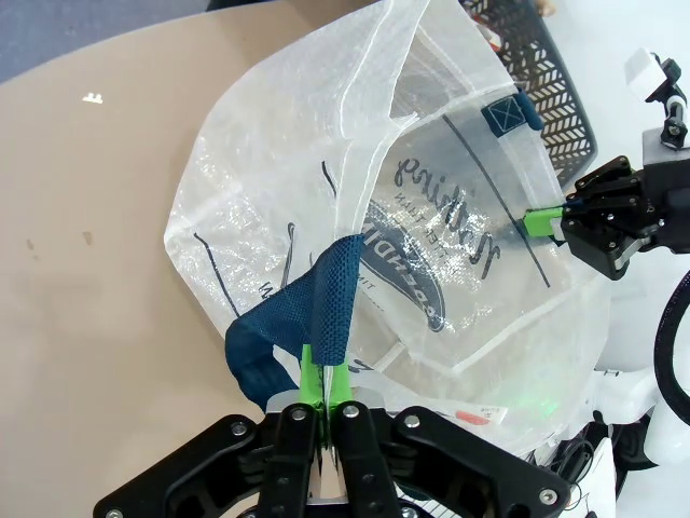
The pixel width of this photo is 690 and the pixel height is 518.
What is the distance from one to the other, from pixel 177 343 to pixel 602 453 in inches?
51.25

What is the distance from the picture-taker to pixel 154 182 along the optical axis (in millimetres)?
342

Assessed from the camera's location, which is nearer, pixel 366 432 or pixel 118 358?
pixel 366 432

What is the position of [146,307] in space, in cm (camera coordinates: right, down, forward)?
(-19.5, 2.6, 33.2)

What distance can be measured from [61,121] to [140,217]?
0.141 meters

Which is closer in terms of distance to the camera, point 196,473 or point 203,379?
point 196,473

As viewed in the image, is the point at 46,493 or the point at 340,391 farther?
the point at 46,493

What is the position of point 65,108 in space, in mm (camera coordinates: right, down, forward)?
(-294, -175, 294)

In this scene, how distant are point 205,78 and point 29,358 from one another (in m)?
0.341

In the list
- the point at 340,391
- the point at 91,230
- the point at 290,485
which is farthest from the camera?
the point at 91,230

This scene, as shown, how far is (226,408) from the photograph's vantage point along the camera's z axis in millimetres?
360

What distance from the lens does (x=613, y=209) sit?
0.207 meters

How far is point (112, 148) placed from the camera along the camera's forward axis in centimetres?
32.1

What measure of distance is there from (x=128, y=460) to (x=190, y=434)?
0.070m

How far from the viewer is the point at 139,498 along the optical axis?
7.2 centimetres

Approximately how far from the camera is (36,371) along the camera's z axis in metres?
0.272

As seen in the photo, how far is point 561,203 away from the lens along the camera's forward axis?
0.235 metres

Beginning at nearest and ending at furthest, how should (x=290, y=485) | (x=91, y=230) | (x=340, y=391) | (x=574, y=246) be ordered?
(x=290, y=485) → (x=340, y=391) → (x=574, y=246) → (x=91, y=230)

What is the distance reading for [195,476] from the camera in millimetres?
85

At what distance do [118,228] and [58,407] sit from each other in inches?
7.19

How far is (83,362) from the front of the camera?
0.298 meters

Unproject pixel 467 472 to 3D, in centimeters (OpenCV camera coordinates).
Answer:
(2.9, 4.9, 8.9)

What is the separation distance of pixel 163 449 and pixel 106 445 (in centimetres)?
5.9
